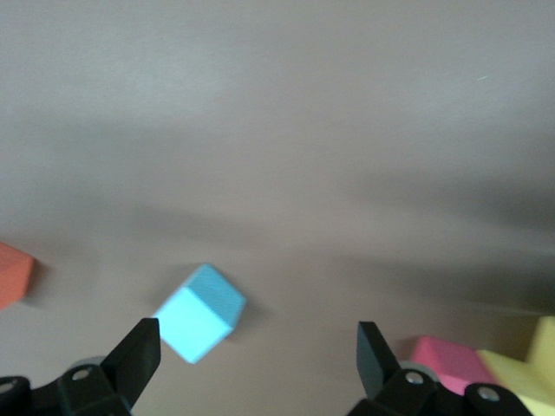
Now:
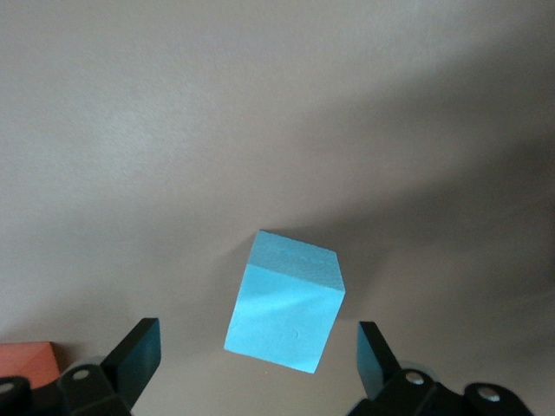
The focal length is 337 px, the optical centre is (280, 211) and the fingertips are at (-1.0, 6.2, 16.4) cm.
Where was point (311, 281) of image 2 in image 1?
[217, 313]
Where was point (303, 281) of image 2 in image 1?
[212, 311]
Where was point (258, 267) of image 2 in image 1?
[192, 291]
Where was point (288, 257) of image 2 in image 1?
[213, 291]
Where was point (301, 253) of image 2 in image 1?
[223, 291]
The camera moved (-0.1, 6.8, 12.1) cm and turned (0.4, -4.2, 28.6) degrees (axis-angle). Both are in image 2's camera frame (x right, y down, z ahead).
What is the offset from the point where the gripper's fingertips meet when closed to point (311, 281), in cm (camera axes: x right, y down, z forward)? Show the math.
Match in image 1: (217, 313)
Lens distortion: small
With the camera's turn undone = (217, 313) rotated by (-0.4, 4.2, -28.6) degrees = (298, 327)
Shift in y = 327 - 281 = 46 px
Pixels from centre = 327 - 211 = 116 px
Depth = (focal length * move down - pixels from centre * move ahead) / shift = (337 * 6.8 - 116 * 12.1) / 46 = (2291.6 - 1403.6) / 46 = 888 / 46 = 19.3 cm
Right of the camera = (x - centre x) * depth / focal length = (311 - 280) * 19.3 / 337 = 1.8 cm
Down from the camera = (y - centre y) * depth / focal length = (281 - 211) * 19.3 / 337 = 4.0 cm
From the fingertips = (right, down, depth) - fingertips = (1.8, 4.0, 19.3) - (-1.0, 6.2, 16.4) = (2.8, -2.2, 2.9) cm
Would closing now pinch that exact spot? no
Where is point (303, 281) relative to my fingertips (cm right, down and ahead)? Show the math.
Match in image 1: (212, 311)
Lens distortion: small
With the camera's turn undone = (212, 311) rotated by (-0.4, 4.2, -28.6) degrees = (292, 327)
Shift in y = 327 - 281 = 46 px
Pixels from centre = 327 - 211 = 116 px
Depth = (focal length * move down - pixels from centre * move ahead) / shift = (337 * 6.8 - 116 * 12.1) / 46 = (2291.6 - 1403.6) / 46 = 888 / 46 = 19.3 cm
Right of the camera = (x - centre x) * depth / focal length = (303 - 280) * 19.3 / 337 = 1.3 cm
Down from the camera = (y - centre y) * depth / focal length = (281 - 211) * 19.3 / 337 = 4.0 cm
From the fingertips = (right, down, depth) - fingertips = (1.3, 4.0, 19.3) - (-1.0, 6.2, 16.4) = (2.3, -2.2, 2.9) cm
Would closing now pinch that exact spot? no
